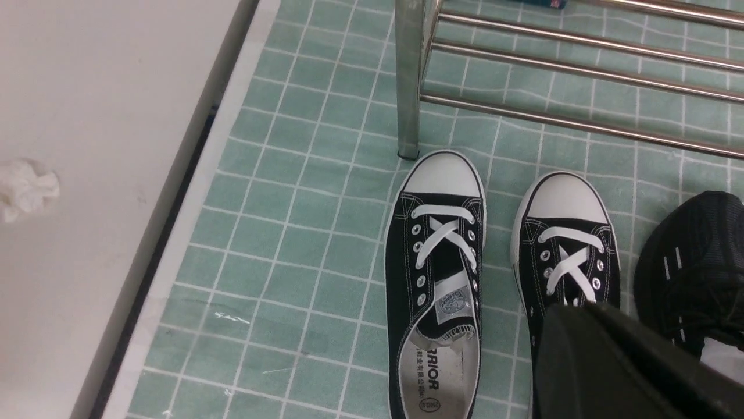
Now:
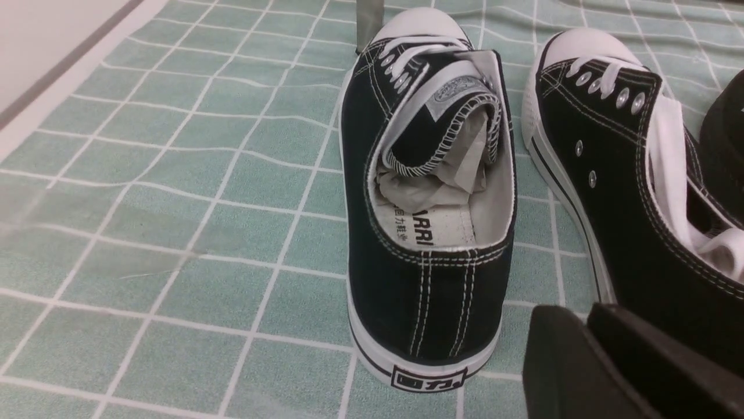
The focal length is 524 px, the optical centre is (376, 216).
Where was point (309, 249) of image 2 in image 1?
[367, 353]
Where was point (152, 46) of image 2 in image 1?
[248, 146]
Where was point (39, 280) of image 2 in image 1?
[222, 372]
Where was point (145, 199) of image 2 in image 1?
[268, 310]
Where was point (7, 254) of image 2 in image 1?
[201, 353]
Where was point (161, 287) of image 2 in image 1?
[287, 379]
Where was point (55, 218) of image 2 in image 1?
[220, 325]
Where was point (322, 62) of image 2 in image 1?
[373, 164]
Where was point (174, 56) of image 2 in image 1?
[266, 158]
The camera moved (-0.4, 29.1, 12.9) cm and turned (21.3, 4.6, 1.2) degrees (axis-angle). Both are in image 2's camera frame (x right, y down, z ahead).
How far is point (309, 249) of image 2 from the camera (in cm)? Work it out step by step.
In image 1: (367, 353)
Lens distortion: small
Without the rotation = (367, 353) rotated by (-21.3, -4.6, -1.2) degrees = (324, 598)
Parallax in y = 598 - 249 = 349 px
Pixels from centre = 598 - 216 = 382 px
Depth = (focal length · move down - pixels from centre · move ahead) / parallax = (524 · 29.1 - 382 · 12.9) / 349 = (15248.4 - 4927.8) / 349 = 10320.6 / 349 = 29.6 cm
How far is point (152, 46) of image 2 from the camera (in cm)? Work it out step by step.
In image 1: (248, 146)
Lens distortion: small
Without the rotation = (248, 146) rotated by (-21.3, -4.6, -1.2) degrees = (199, 348)
Parallax in y = 348 - 46 = 302 px
Pixels from centre = 348 - 216 = 132 px
Depth = (focal length · move down - pixels from centre · move ahead) / parallax = (524 · 29.1 - 132 · 12.9) / 302 = (15248.4 - 1702.8) / 302 = 13545.6 / 302 = 44.9 cm
